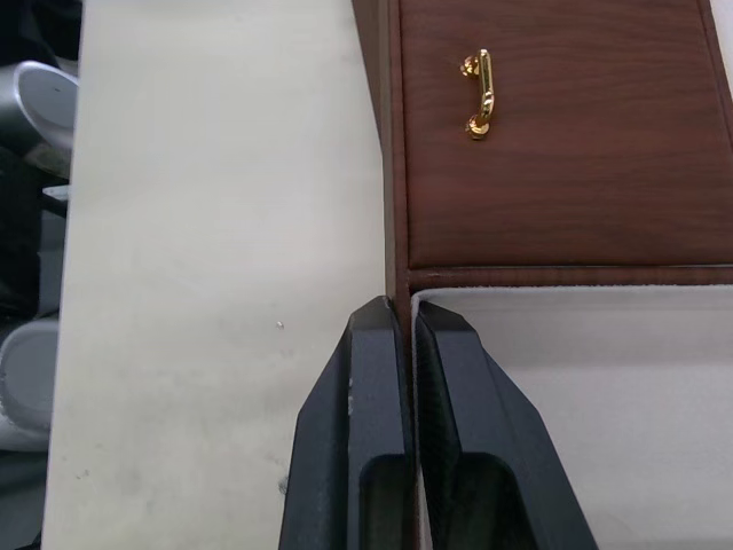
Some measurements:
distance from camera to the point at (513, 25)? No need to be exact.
about 11cm
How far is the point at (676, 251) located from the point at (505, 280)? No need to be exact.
about 4cm
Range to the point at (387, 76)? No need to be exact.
about 10cm
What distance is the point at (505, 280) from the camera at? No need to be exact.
about 9cm
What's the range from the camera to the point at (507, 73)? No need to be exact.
about 10cm
